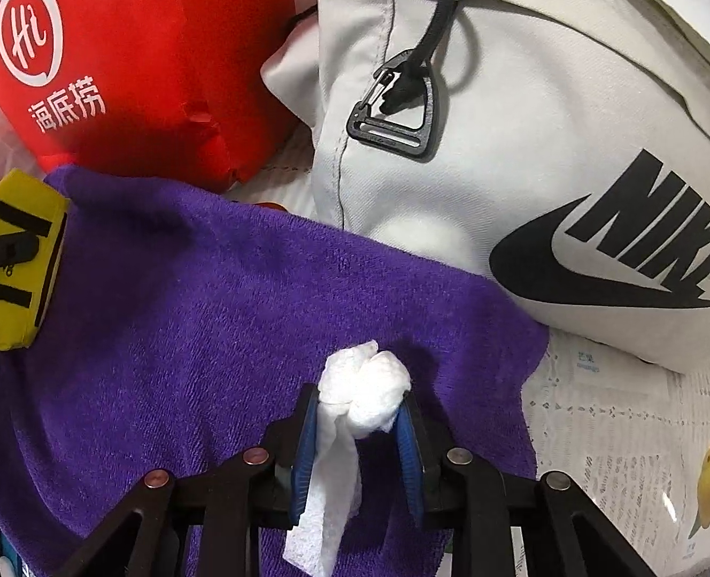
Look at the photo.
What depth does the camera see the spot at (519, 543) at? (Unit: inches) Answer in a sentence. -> The depth is 3.9 in.
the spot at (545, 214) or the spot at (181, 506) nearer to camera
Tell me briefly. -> Going with the spot at (181, 506).
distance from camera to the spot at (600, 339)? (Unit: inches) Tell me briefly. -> About 5.1 in from the camera.
